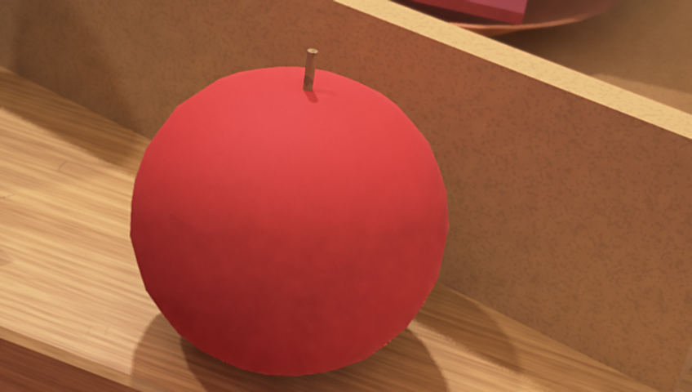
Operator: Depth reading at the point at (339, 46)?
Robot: About 32.9 cm.
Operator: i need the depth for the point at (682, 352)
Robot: About 30.1 cm.
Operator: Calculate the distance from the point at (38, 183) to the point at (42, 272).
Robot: About 4.9 cm.
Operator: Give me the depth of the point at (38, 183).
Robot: About 35.7 cm.
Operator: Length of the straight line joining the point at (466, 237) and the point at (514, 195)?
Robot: About 2.3 cm.
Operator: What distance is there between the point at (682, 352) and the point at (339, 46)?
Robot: About 13.0 cm.
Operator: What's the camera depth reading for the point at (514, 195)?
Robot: About 31.3 cm.
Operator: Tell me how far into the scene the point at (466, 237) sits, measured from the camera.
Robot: About 32.8 cm.
